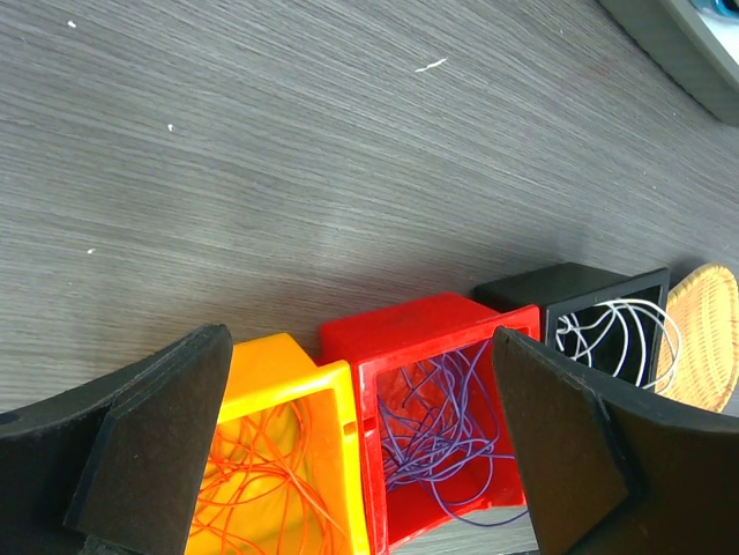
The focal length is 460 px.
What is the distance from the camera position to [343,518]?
0.788 feet

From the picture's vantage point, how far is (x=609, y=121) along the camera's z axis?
359 mm

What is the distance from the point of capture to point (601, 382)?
0.312ft

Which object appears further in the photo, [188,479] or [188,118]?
[188,118]

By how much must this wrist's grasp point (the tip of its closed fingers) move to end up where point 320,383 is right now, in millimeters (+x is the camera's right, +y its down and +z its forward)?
(-20, 29, 58)

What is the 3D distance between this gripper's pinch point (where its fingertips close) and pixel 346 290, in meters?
0.142

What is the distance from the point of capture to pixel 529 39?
0.308 m

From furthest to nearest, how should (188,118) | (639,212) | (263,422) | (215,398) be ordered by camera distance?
(639,212), (263,422), (188,118), (215,398)

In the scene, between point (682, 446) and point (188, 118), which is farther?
point (188, 118)

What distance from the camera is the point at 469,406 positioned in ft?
1.056

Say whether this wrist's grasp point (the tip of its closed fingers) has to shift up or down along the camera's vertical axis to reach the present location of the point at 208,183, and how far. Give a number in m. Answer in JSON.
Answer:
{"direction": "up", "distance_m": 0.069}

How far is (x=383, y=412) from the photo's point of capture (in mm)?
311

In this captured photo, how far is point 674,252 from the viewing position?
442 mm

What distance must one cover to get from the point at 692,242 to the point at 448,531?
0.367m

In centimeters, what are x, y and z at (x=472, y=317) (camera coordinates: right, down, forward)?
(6.0, 2.2, 26.8)

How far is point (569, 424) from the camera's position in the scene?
0.094 meters

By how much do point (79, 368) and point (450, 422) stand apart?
0.784 feet

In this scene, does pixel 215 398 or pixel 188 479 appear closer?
pixel 188 479

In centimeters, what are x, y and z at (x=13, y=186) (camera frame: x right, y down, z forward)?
(-16.1, -4.2, 20.2)

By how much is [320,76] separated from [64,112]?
12.7 centimetres

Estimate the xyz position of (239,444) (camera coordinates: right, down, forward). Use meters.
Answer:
(-0.080, 0.100, 0.275)

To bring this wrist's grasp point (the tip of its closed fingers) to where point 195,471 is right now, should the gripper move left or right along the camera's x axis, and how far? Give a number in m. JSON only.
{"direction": "left", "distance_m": 0.043}

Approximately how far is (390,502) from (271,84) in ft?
0.943

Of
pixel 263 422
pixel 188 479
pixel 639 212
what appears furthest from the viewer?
pixel 639 212

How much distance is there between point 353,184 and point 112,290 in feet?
0.474

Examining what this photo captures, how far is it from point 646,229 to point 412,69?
0.278 m

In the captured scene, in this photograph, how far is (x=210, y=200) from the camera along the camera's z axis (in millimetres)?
241
